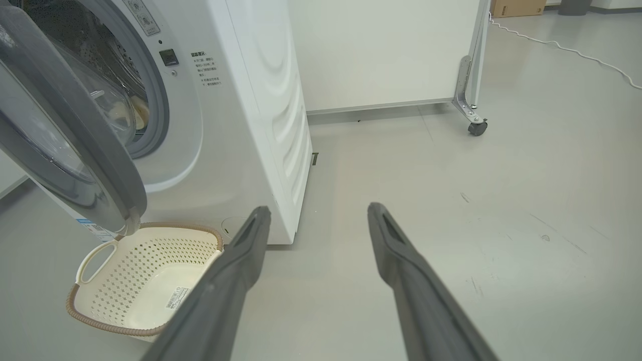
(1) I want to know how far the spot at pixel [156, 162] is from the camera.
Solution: about 49.8 centimeters
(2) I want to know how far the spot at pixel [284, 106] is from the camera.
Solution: about 57.3 centimeters
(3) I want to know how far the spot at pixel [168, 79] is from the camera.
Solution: about 37.7 centimeters
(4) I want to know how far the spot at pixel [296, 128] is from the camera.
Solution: about 67.2 centimeters
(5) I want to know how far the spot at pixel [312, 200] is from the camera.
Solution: about 75.9 centimeters
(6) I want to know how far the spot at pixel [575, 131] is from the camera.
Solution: about 83.1 centimeters
